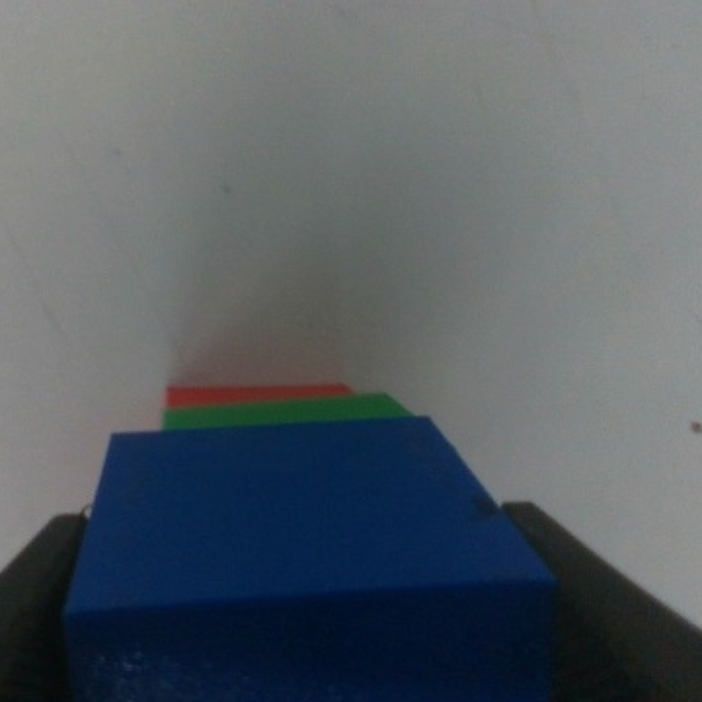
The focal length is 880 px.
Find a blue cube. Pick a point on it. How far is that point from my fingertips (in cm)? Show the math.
Where the fingertips would meet: at (306, 567), depth: about 11.9 cm
Blue cube: at (311, 568), depth: about 10.2 cm
Ahead = object depth - fingertip depth = 10.2 - 11.9 = -1.7 cm
Right of the fingertips: about 0.0 cm
Down from the fingertips: about -0.4 cm
Straight-line distance = sqrt(ahead^2 + right^2 + down^2) = sqrt((-1.7)^2 + 0.0^2 + (-0.4)^2) = 1.7 cm
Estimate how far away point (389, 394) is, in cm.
24.2
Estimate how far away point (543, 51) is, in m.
0.234
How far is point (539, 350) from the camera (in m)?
0.244
